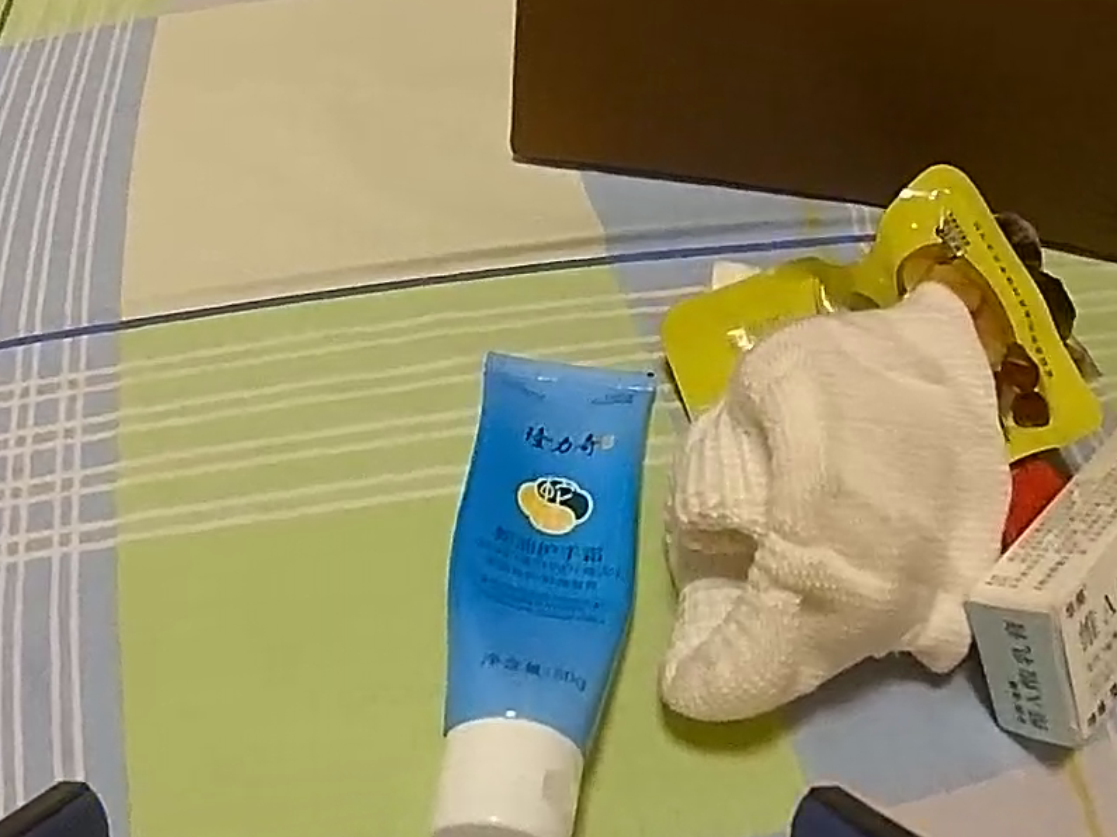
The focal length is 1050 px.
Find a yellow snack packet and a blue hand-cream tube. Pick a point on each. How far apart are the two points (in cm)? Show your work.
Yellow snack packet: at (972, 267), depth ≈ 24.0 cm
Blue hand-cream tube: at (544, 562), depth ≈ 23.6 cm
Gap in the image plane ≈ 13.6 cm
Depth gap = 24.0 - 23.6 = 0.4 cm
Straight-line distance = sqrt(gap in the image plane^2 + depth gap^2) = sqrt(13.6^2 + 0.4^2) = 13.6 cm
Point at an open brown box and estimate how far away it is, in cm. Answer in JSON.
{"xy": [902, 28], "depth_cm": 25.3}
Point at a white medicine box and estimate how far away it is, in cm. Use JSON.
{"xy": [1113, 562], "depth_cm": 19.9}
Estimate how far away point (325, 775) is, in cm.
22.1
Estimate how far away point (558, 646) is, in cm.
21.5
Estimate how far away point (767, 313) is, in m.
0.261
